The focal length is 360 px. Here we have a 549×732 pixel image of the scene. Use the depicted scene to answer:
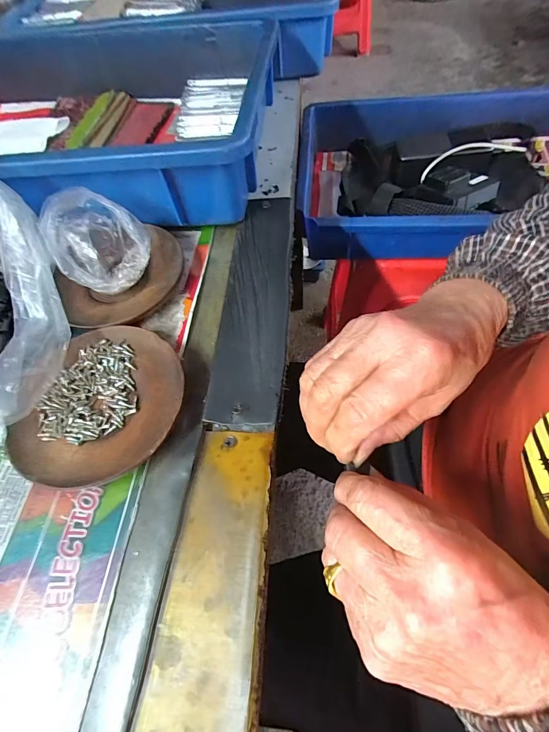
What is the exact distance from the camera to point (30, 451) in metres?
0.224

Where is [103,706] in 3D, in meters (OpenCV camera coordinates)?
(-0.080, 0.161, 0.168)

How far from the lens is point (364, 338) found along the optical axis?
0.179 m

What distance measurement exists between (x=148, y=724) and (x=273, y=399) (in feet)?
0.559

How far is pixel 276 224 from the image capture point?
1.082ft

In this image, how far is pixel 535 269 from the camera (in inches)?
8.87

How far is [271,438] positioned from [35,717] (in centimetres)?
17.5

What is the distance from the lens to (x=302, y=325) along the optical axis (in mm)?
1081

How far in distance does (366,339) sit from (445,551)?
0.095 metres

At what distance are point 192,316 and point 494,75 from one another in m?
2.524

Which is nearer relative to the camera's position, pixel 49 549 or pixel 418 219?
pixel 49 549

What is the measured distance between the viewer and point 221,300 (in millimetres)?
295

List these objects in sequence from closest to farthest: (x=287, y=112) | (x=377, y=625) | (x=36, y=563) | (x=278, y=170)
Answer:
(x=377, y=625) → (x=36, y=563) → (x=278, y=170) → (x=287, y=112)

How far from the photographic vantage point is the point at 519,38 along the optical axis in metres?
1.949

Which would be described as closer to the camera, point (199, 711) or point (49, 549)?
point (199, 711)

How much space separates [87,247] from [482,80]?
2.507 meters

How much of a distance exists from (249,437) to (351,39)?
2.845m

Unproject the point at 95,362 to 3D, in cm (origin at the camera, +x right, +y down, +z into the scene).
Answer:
(-13.0, -0.2, 25.9)

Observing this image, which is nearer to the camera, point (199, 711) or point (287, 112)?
point (199, 711)

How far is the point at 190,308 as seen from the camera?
28.9 cm

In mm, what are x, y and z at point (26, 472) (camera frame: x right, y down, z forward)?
(-148, 64, 213)

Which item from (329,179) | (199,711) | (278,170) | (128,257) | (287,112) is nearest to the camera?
(199,711)

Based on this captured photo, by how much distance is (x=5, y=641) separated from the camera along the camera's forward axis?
0.611ft
